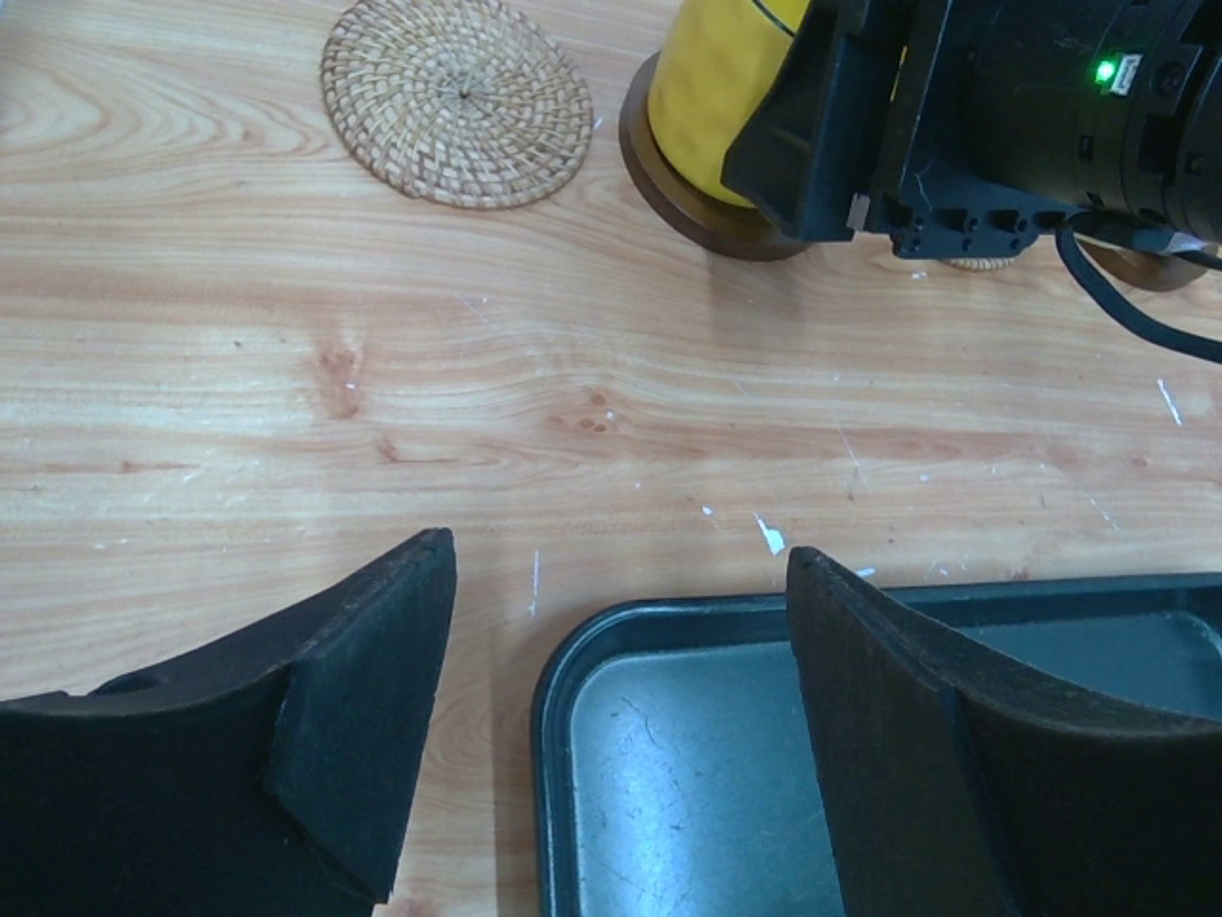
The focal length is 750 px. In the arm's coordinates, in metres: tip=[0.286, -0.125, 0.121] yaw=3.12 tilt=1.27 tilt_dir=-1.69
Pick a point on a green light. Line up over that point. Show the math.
Green light: at (1104, 73)
Going straight down, the gripper lands at: (521, 637)
Error right in the image ≈ 0.081 m
Error up in the image ≈ 0.094 m
Image right, in the arm's axes = (cos(yaw), sin(yaw)) = (cos(3.12), sin(3.12)) = (-1.000, 0.022)
Image up, in the arm's axes = (-sin(yaw), cos(yaw)) = (-0.022, -1.000)
Move = error right × image right + error up × image up = 0.081 × (-1.000, 0.022) + 0.094 × (-0.022, -1.000) = (-0.083, -0.092) m
New position = tip + move = (0.286, -0.125) + (-0.083, -0.092) = (0.203, -0.217) m
Length of the move = √((-0.083)² + (-0.092)²) = 0.124 m
Lined up before moving (within 0.02 m)? 0.124 ≥ 0.02, so no
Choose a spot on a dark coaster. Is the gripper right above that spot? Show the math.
Dark coaster: at (697, 201)
Going straight down, the gripper lands at: (521, 637)
Error right in the image ≈ 0.057 m
Error up in the image ≈ 0.181 m
Image right, in the arm's axes = (cos(yaw), sin(yaw)) = (cos(3.12), sin(3.12)) = (-1.000, 0.022)
Image up, in the arm's axes = (-sin(yaw), cos(yaw)) = (-0.022, -1.000)
Move = error right × image right + error up × image up = 0.057 × (-1.000, 0.022) + 0.181 × (-0.022, -1.000) = (-0.061, -0.180) m
New position = tip + move = (0.286, -0.125) + (-0.061, -0.180) = (0.225, -0.305) m
Length of the move = √((-0.061)² + (-0.180)²) = 0.190 m
Lined up (within 0.02 m)? 0.190 ≥ 0.02, so no
